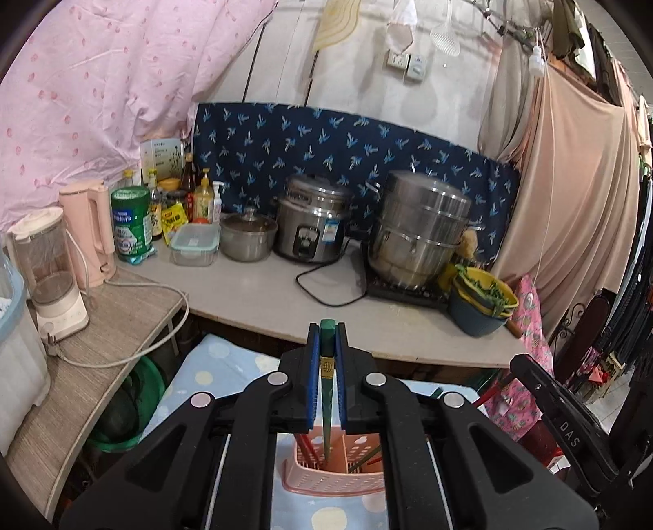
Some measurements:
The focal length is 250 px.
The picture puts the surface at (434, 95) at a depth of 84.8 centimetres.
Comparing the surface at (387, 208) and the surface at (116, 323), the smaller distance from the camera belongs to the surface at (116, 323).
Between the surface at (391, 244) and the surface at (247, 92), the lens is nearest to the surface at (391, 244).
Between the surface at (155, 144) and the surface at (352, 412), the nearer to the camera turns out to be the surface at (352, 412).
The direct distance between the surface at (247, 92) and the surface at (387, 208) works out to 82.8 centimetres.
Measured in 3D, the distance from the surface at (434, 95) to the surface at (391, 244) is 76.9 centimetres.
